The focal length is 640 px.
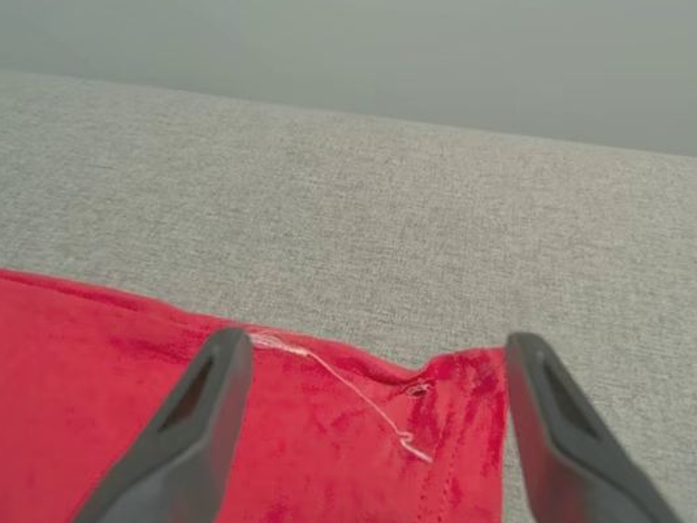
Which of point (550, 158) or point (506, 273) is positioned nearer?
point (506, 273)

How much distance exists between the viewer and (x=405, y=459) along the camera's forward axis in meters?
0.17

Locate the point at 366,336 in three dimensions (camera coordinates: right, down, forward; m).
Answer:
(0.006, 0.025, 0.210)

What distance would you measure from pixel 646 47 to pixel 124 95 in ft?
1.26

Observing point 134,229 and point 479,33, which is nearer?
point 134,229

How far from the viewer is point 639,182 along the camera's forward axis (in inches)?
12.00

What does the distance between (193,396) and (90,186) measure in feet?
0.67

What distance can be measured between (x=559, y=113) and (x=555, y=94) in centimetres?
1.8

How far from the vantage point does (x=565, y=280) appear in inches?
9.34

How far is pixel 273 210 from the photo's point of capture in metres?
0.26

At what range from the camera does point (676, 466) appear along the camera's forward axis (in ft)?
0.58

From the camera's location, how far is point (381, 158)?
1.008 feet

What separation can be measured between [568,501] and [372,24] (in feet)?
1.65

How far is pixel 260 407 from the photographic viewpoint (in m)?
0.18

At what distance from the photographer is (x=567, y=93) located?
52.9 cm

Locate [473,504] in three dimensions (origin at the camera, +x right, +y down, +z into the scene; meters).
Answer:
(0.032, 0.062, 0.161)

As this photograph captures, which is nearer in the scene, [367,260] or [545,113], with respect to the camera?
[367,260]
